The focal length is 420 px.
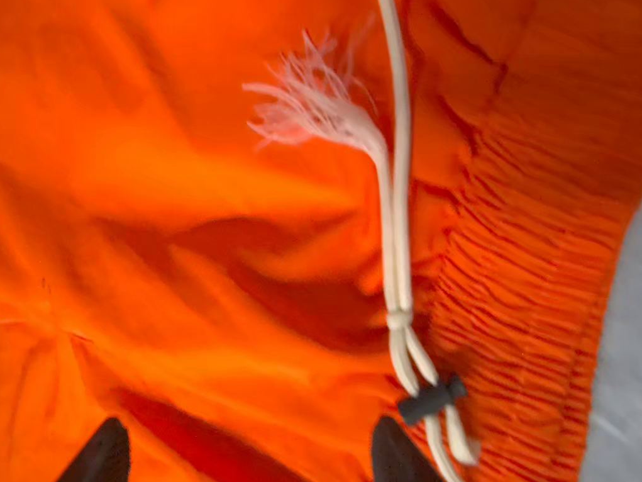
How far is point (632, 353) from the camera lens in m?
0.168

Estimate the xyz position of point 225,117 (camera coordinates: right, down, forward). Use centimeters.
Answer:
(-4.3, -5.2, 18.0)

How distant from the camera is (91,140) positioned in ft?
0.687

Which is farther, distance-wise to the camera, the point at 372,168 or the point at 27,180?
the point at 27,180

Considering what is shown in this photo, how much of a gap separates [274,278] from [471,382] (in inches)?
3.10

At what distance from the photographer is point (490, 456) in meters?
0.170

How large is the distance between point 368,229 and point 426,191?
2.7 cm

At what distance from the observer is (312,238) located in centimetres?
17.8

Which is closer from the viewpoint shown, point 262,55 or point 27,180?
point 262,55

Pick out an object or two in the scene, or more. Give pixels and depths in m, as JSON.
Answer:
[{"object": "drawstring", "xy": [394, 198], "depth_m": 0.156}]

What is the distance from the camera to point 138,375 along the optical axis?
227mm

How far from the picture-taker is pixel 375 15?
15.0 centimetres

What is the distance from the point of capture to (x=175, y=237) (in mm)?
199

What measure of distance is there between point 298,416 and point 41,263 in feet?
0.538

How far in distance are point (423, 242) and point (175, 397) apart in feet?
0.499

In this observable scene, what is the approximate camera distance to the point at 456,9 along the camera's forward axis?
13.9 cm

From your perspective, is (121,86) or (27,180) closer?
(121,86)

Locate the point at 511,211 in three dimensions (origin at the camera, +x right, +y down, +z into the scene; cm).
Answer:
(6.1, -1.0, 15.3)
